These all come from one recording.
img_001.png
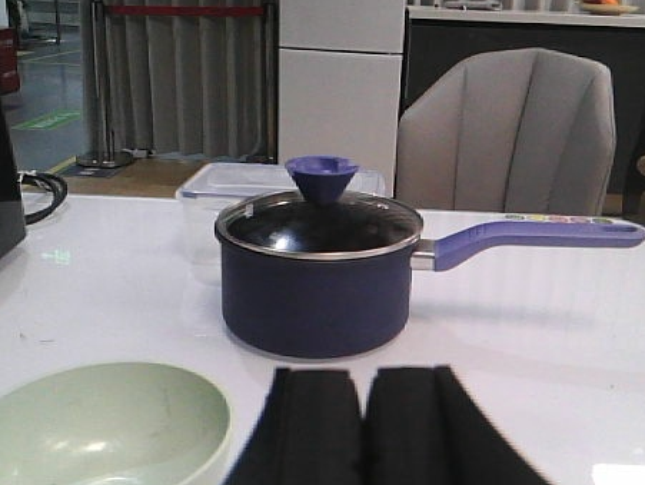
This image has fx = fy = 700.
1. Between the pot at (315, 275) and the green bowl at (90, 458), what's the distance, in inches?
7.5
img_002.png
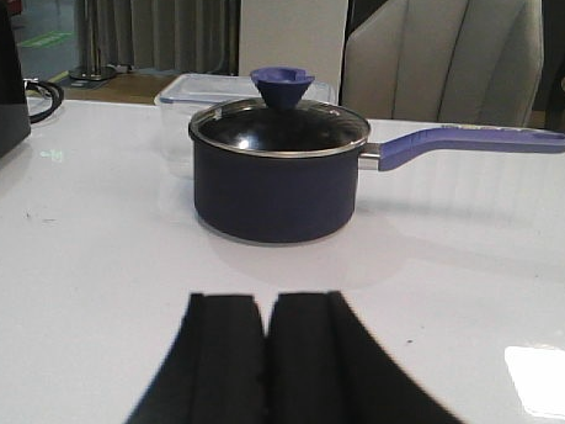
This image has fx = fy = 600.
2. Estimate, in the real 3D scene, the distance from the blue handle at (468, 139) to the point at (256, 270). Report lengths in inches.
8.8
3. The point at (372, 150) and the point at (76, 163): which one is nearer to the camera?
point at (372, 150)
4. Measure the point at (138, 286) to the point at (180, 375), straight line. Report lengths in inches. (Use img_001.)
10.5
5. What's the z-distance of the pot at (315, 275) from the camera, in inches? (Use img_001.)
20.4
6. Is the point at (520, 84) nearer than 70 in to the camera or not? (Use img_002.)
Yes.
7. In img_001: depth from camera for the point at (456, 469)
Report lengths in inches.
3.5
